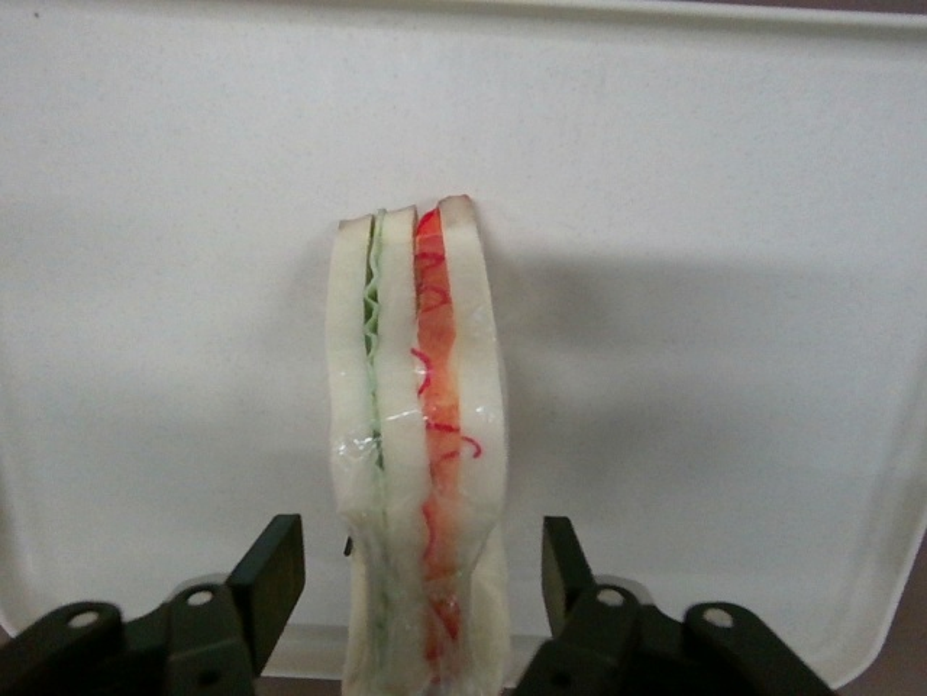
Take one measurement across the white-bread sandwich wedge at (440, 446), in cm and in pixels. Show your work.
True size ≈ 4.6 cm
Opposite edges: (330, 451), (507, 444)
Size in the image = √((507 - 330)² + (451 - 444)²) = 177 px
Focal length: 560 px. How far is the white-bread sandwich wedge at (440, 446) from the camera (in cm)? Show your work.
Depth = focal length · true size / size in the image = 560 · 4.6 / 177 = 14.6 cm
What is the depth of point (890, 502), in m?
0.228
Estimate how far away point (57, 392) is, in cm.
21.6
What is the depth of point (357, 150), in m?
0.187
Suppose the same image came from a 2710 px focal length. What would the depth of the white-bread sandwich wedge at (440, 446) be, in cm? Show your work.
Depth = focal length · true size / size in the image = 2710 · 4.6 / 177 = 70.4 cm
